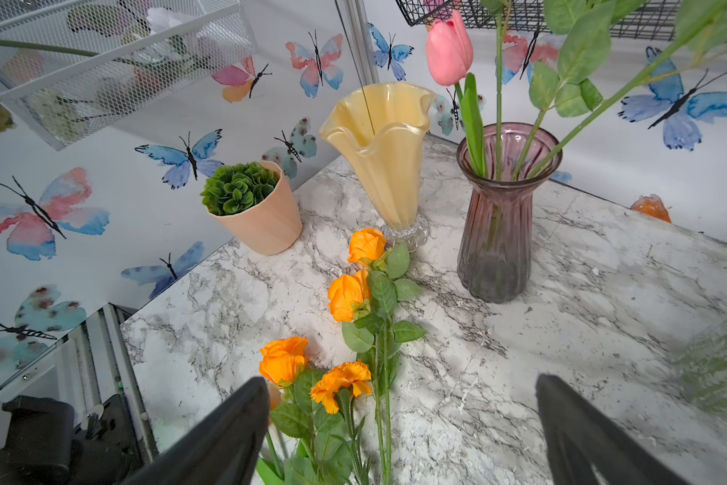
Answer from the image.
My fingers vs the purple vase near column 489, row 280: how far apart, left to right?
right by 11.9 cm

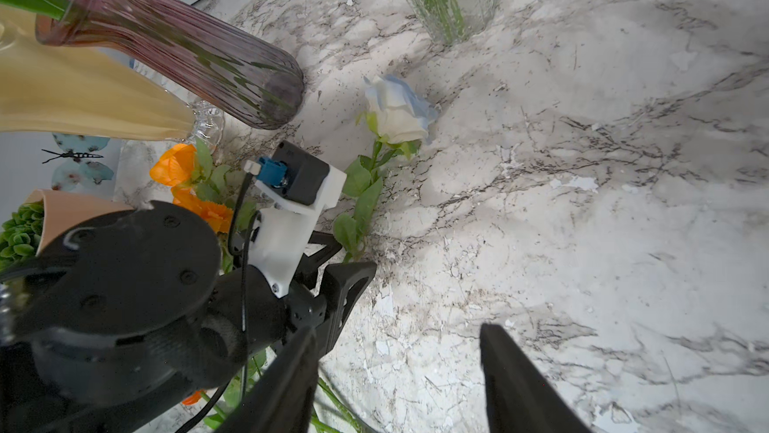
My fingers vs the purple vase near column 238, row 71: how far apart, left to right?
left by 16.0 cm

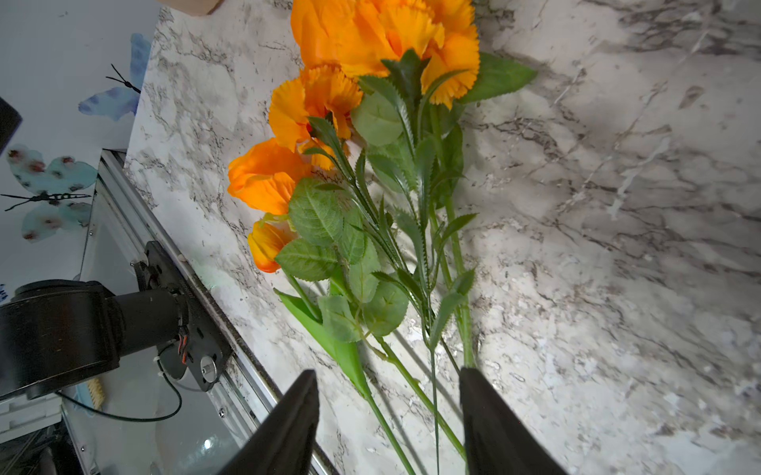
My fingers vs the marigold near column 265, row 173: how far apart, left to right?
left by 9.2 cm

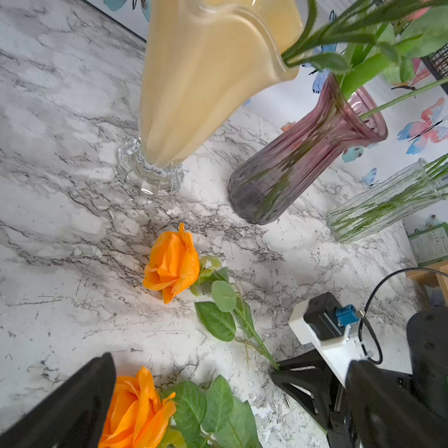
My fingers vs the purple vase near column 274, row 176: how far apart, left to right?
right by 6.2 cm

